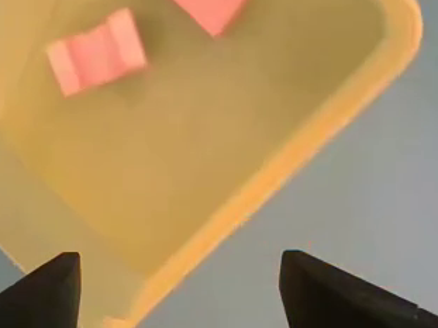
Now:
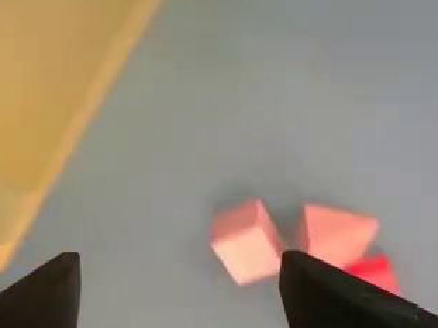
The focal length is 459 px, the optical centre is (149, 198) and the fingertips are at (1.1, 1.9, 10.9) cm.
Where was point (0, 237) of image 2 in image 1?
[120, 312]
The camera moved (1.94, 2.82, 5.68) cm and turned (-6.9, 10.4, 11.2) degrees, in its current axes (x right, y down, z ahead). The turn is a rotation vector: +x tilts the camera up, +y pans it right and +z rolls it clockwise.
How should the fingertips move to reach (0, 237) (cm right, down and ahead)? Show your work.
In image 1: (120, 312)
Lens distortion: small
With the camera's turn undone = (120, 312) rotated by (6.9, -10.4, -11.2) degrees = (54, 269)
Disparity in x = 54 - 0 = 54 px
Pixels from centre = 54 - 149 = -95 px
Depth = (focal length * move right - pixels from centre * move ahead) / disparity = (459 * 1.94 - (-95) * 5.68) / 54 = (890.46 - (-539.6)) / 54 = 1430.06 / 54 = 26.5 cm
Right of the camera = (x - centre x) * depth / focal length = (0 - 149) * 26.5 / 459 = -8.6 cm
Down from the camera = (y - centre y) * depth / focal length = (237 - 198) * 26.5 / 459 = 2.3 cm
From the fingertips = (right, down, depth) - fingertips = (-8.6, 2.3, 26.5) - (1.1, 1.9, 10.9) = (-9.7, 0.4, 15.6) cm
Would closing now pinch that exact spot? no
